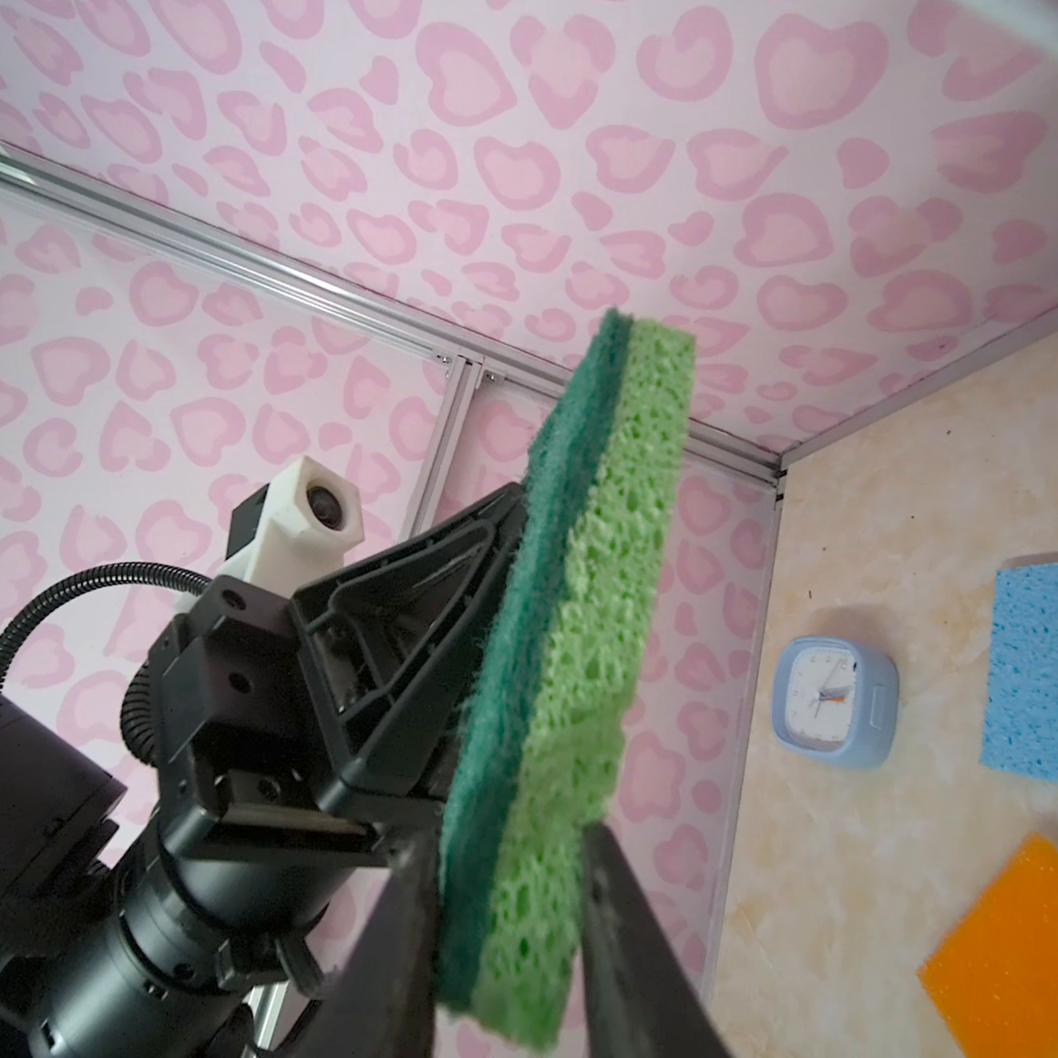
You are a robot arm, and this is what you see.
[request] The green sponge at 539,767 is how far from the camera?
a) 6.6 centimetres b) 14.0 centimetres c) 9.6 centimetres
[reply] c
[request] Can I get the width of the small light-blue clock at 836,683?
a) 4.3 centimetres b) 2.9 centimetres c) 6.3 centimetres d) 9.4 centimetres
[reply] d
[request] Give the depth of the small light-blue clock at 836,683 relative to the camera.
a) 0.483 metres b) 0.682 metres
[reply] a
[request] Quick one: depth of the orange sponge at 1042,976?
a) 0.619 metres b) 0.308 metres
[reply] b
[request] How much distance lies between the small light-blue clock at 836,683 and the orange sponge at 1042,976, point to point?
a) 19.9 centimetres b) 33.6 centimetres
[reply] a
